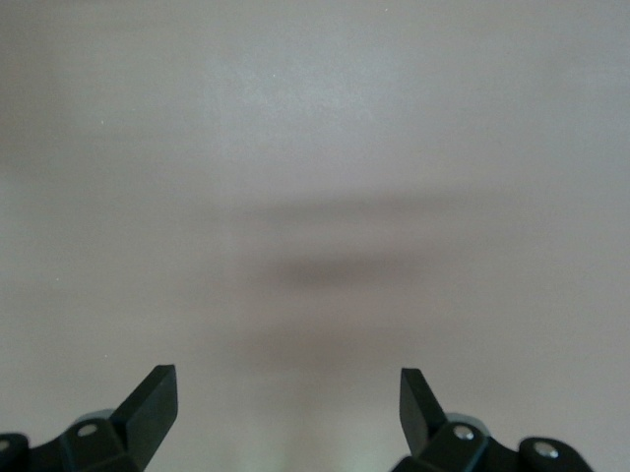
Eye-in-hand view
Q1. Depth of the surface at 308,141 from the viewer? Tell me briefly.
A1. 507 millimetres, roughly.

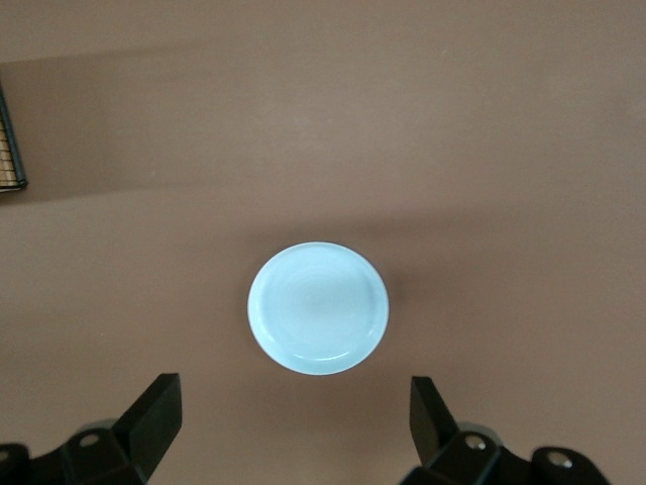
Q2. Depth of the surface at 316,27 from the viewer? Tell me briefly.
A2. 472 millimetres, roughly.

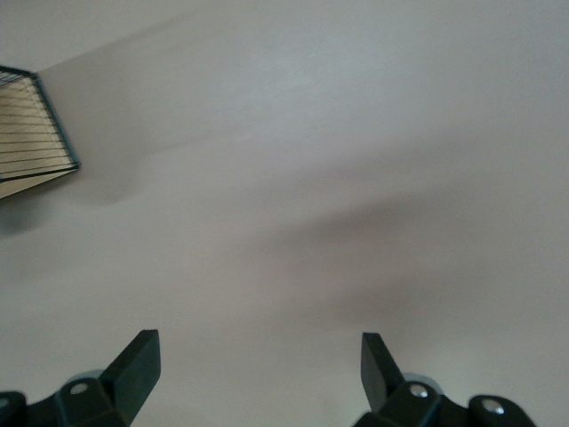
Q3. Depth of the surface at 108,344 from the viewer? Tell me briefly.
A3. 657 millimetres, roughly.

